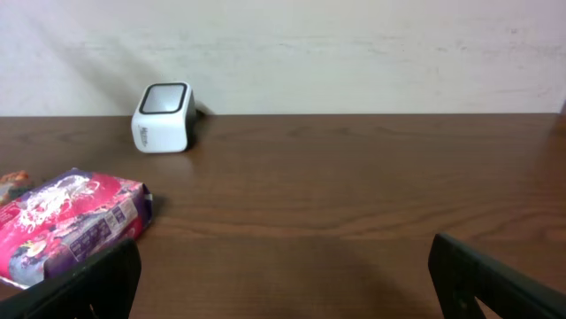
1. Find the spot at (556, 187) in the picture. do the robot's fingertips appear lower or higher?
Lower.
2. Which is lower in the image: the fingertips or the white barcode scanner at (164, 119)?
The fingertips.
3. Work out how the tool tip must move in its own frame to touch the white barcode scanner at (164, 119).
0.188 metres to the left; 0.061 metres down; 0.367 metres forward.
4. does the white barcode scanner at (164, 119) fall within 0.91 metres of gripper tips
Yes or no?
Yes.
